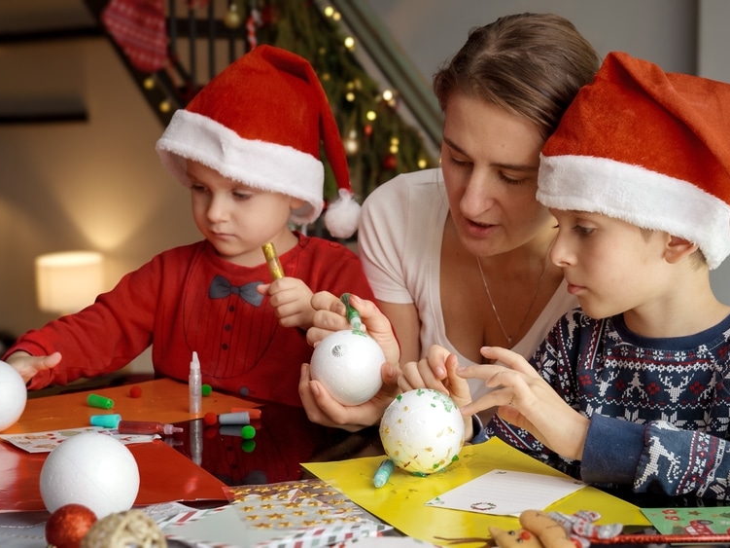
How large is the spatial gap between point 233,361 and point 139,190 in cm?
341

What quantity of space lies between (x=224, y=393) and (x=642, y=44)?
2447 mm

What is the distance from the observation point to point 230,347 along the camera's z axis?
1.72m

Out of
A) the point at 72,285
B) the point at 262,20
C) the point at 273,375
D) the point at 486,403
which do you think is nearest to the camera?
the point at 486,403

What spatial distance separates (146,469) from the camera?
1135 mm

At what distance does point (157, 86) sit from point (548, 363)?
2486 millimetres

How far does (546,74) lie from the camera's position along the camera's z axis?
1.43 m

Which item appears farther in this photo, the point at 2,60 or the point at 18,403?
the point at 2,60

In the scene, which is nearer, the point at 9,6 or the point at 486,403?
the point at 486,403

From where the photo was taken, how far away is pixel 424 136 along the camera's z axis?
379 centimetres

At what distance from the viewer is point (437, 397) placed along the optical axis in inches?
44.2

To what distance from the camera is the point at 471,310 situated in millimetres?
1799

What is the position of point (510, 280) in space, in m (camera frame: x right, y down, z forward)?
(0.28, 0.01, 1.77)

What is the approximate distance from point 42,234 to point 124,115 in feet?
3.22

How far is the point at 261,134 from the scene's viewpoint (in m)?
1.67

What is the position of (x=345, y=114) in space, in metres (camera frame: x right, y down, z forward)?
(-0.07, -0.58, 3.33)

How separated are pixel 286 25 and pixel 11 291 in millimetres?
3065

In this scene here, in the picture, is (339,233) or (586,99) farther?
(339,233)

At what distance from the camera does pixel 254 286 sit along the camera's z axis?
1744 mm

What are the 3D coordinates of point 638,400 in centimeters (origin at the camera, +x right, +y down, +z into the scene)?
(40, 19, 134)

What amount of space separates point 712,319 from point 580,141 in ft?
1.10

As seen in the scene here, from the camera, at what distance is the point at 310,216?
6.21ft

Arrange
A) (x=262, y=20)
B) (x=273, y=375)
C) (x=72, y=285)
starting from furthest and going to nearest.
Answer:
1. (x=72, y=285)
2. (x=262, y=20)
3. (x=273, y=375)
